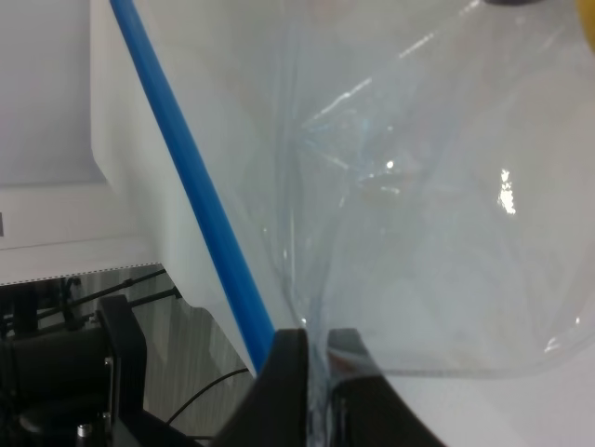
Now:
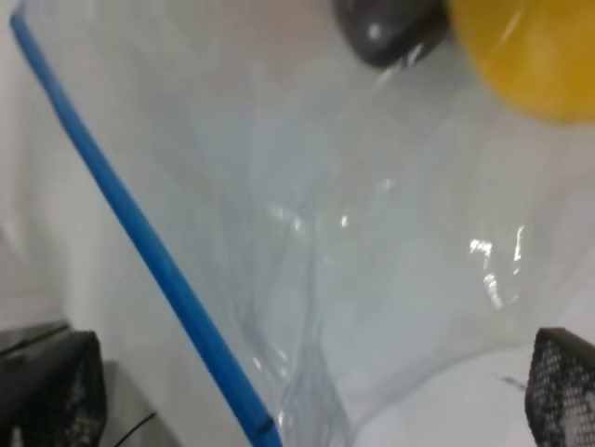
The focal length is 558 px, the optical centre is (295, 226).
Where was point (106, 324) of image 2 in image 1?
[196, 272]
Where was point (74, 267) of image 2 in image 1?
[169, 214]
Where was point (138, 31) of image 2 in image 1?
out of view
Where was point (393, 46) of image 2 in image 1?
out of view
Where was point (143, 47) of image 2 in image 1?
out of view
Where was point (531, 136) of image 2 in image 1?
out of view
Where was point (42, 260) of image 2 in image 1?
[141, 205]
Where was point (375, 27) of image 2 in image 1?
out of view
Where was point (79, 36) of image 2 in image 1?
out of view
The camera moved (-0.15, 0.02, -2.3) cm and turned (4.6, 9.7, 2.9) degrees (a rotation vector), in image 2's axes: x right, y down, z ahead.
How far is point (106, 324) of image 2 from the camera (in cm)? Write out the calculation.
In image 1: (196, 272)
Lens distortion: small
Without the rotation = (196, 272) rotated by (-4.6, -9.7, -2.9) degrees = (97, 329)
Disparity in x = 97 − 106 = -9 px, too small to triangulate
Estimated depth ≈ 52.2 cm
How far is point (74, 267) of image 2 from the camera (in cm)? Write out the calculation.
In image 1: (169, 214)
Lens distortion: small
Without the rotation = (169, 214) rotated by (-4.6, -9.7, -2.9) degrees = (65, 269)
Disparity in x = 65 − 74 = -9 px, too small to triangulate
Estimated depth ≈ 57.2 cm
